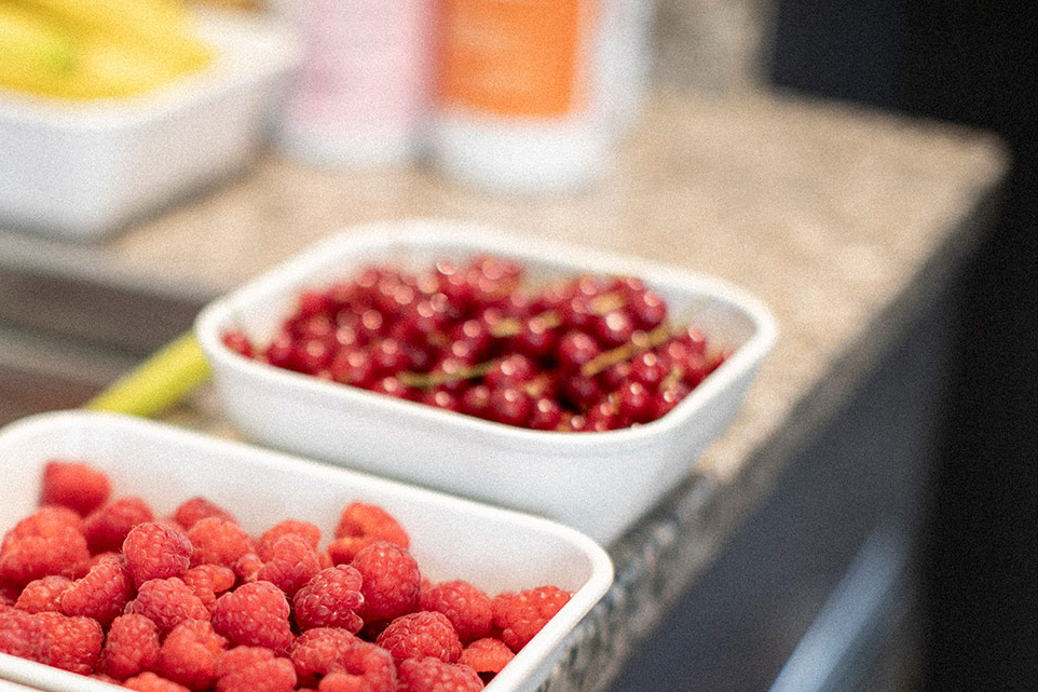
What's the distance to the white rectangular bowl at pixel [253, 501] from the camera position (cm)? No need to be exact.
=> Approx. 80 centimeters
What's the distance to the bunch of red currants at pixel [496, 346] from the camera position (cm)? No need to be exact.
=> Approx. 85 centimeters
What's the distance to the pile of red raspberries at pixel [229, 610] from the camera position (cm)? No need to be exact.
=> Approx. 70 centimeters
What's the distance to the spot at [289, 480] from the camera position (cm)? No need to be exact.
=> Approx. 79 centimeters
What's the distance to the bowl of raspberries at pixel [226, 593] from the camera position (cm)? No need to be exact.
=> Approx. 72 centimeters
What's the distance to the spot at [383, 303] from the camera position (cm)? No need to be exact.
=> Approx. 86 centimeters
